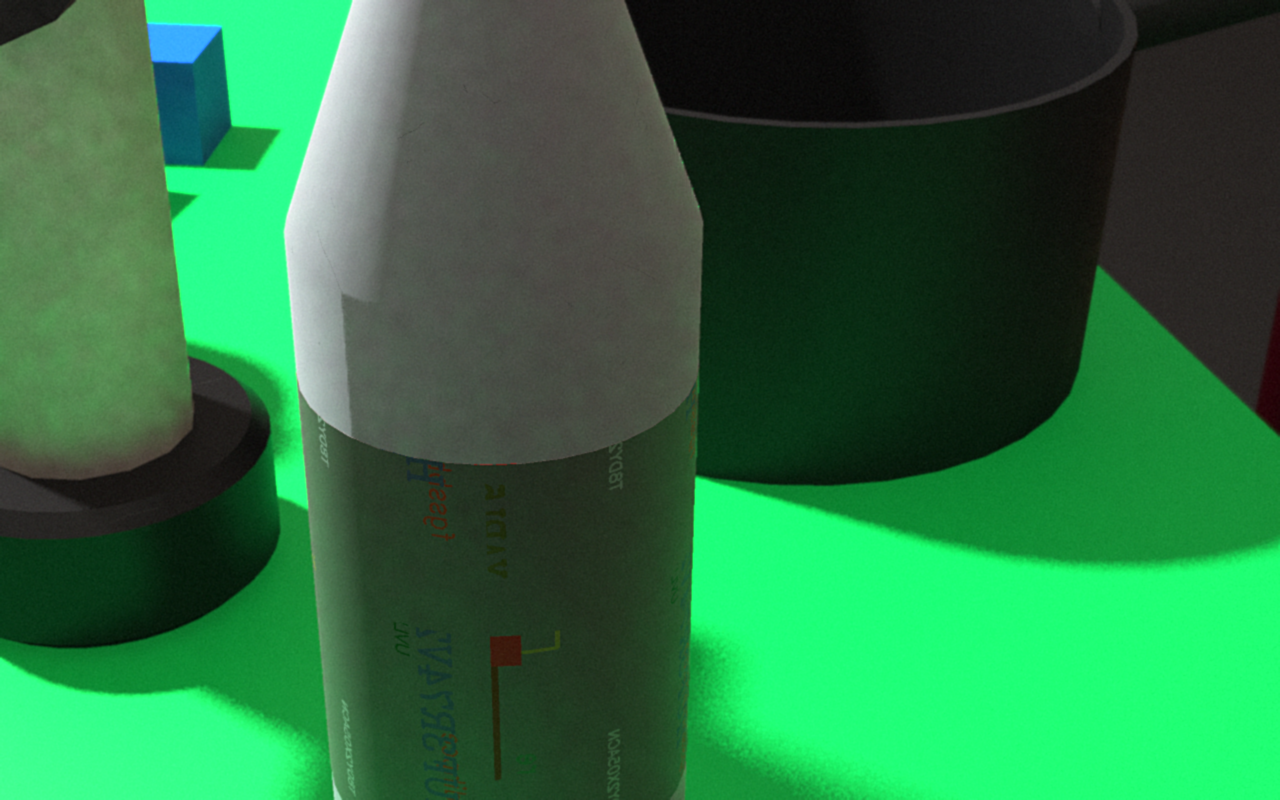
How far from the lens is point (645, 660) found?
29.3 cm

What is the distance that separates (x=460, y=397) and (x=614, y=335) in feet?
0.07

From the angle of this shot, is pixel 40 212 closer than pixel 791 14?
Yes

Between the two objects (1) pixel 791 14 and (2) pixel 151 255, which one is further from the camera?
(1) pixel 791 14

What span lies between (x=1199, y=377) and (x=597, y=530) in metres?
0.30

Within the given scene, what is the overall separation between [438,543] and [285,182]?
1.244 ft

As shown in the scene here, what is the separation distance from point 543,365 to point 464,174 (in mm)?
28

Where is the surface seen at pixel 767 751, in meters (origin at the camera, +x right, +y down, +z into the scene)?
(0.026, 0.071, 0.388)

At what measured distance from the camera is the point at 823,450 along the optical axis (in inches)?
18.43

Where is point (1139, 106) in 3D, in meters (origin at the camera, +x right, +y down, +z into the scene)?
(0.687, -0.404, 2.653)

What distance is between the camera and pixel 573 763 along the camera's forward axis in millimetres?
293

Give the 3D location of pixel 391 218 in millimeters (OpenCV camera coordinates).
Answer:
(-33, -24, 252)

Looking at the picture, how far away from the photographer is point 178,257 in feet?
1.90

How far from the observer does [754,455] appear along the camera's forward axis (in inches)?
18.50

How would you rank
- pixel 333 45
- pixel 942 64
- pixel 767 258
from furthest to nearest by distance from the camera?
pixel 333 45 → pixel 942 64 → pixel 767 258

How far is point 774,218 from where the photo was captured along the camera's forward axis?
1.430ft

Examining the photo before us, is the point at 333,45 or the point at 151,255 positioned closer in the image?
the point at 151,255

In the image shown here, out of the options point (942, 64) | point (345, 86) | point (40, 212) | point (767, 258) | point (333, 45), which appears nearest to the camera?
point (345, 86)

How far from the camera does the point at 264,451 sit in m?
0.43

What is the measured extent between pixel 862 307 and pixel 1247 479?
0.11m

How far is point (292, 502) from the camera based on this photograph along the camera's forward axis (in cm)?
46.4

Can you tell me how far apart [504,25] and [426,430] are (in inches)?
2.19

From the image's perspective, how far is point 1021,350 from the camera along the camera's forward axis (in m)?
0.48
